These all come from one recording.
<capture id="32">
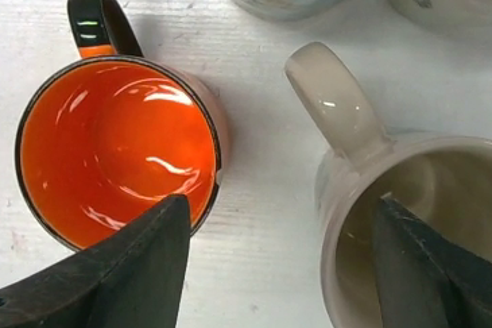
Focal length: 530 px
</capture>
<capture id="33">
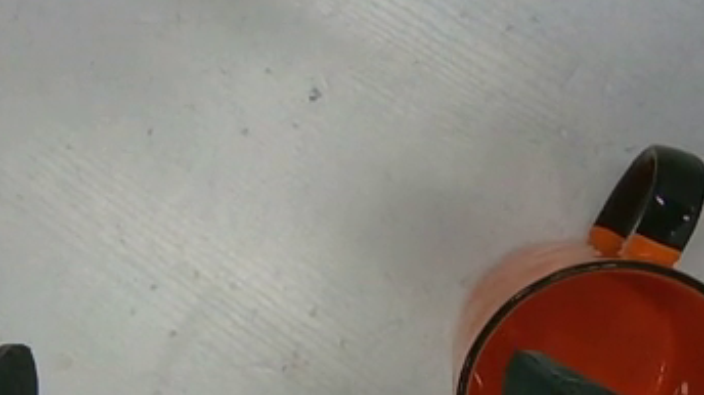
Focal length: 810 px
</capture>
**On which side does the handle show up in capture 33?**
Right

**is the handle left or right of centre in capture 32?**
Left

